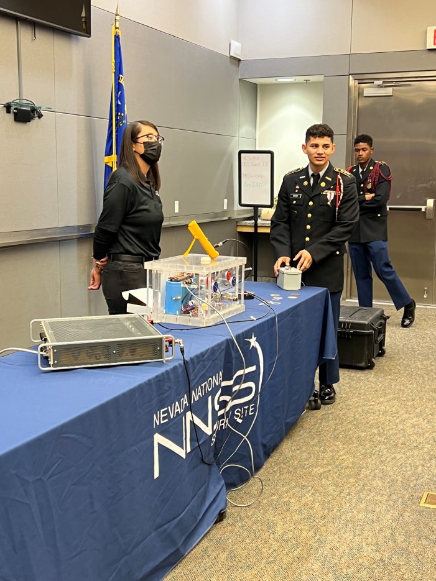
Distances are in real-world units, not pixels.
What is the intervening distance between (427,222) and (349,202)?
10.7 ft

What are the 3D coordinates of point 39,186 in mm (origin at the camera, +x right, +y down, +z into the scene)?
(-1135, -660, 4164)

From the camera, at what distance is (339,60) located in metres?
6.59

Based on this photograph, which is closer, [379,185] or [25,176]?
[25,176]

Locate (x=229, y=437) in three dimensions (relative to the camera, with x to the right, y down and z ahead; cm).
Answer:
(5, 60, 269)

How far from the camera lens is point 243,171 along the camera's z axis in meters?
6.28

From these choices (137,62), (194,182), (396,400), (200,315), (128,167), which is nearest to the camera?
(200,315)

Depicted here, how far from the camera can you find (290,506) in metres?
2.66

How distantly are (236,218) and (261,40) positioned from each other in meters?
1.88

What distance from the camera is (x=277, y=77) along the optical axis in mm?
6902

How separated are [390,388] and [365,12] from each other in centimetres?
406

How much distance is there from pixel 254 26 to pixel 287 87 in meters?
0.83

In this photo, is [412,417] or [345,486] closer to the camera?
[345,486]

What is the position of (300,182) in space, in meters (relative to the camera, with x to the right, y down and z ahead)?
(0.47, -0.61, 3.72)

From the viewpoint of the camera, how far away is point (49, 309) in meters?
4.36

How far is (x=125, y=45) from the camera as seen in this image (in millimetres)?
4977

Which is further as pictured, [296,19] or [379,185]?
[296,19]

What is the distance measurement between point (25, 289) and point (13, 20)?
161 centimetres

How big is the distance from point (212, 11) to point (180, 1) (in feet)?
2.27

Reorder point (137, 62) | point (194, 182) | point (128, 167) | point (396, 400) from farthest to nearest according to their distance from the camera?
point (194, 182) > point (137, 62) > point (396, 400) > point (128, 167)

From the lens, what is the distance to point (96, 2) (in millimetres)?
4598

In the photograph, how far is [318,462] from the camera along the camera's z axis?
3.11m

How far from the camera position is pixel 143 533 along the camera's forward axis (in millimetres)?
1954
